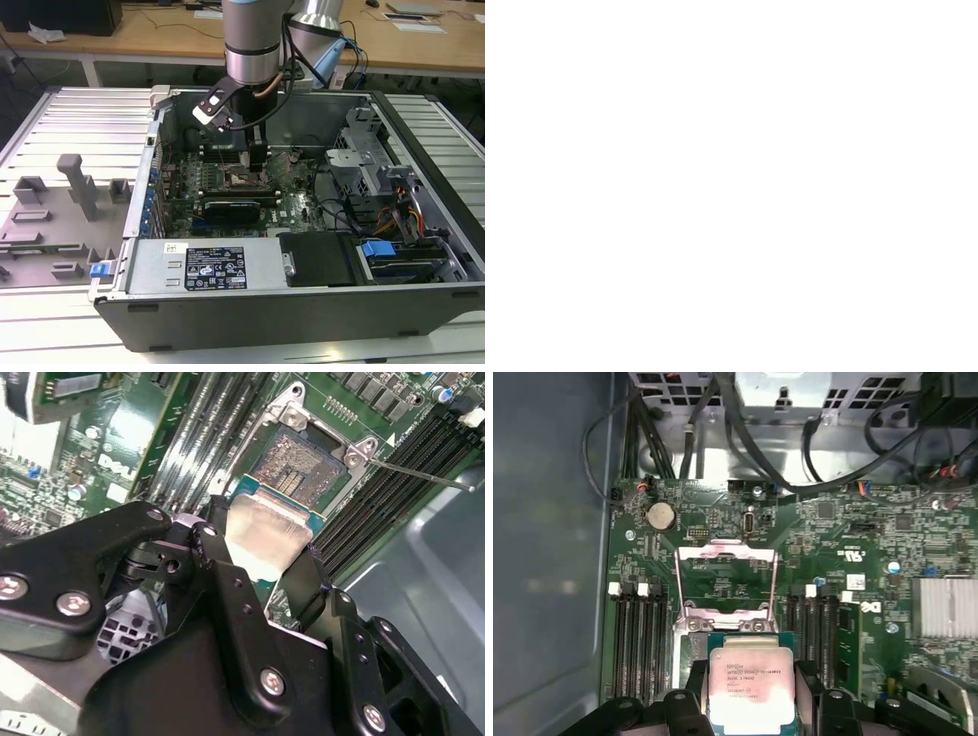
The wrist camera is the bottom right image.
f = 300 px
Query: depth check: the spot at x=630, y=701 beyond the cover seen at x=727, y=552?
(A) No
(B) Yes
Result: (A) No
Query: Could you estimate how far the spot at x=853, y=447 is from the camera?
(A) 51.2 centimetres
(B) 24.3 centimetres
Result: (B) 24.3 centimetres
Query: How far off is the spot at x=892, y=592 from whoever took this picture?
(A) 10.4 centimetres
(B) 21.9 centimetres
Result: (B) 21.9 centimetres
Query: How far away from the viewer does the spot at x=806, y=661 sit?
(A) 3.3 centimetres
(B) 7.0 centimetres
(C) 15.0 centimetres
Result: (C) 15.0 centimetres
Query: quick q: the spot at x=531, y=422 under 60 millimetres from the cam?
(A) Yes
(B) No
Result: (B) No
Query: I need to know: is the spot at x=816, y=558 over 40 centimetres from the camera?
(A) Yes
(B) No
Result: (B) No
